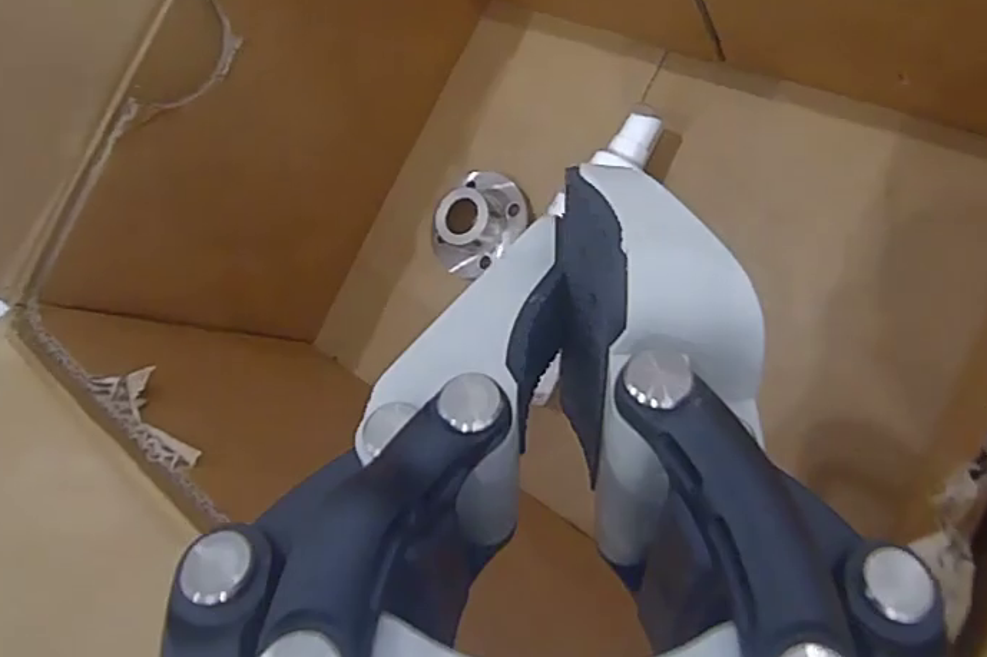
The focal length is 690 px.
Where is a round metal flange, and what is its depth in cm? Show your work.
Location: (480, 218)
Edges: (438, 261), (513, 182)
Size in the image = sqrt((513 - 438)^2 + (261 - 182)^2) = 109 px
Actual size: about 5.4 cm
Depth = focal length * actual size / size in the image = 690 * 5.4 / 109 = 34.2 cm
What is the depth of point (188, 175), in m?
0.28
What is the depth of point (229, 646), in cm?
6.4
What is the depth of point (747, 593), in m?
0.07
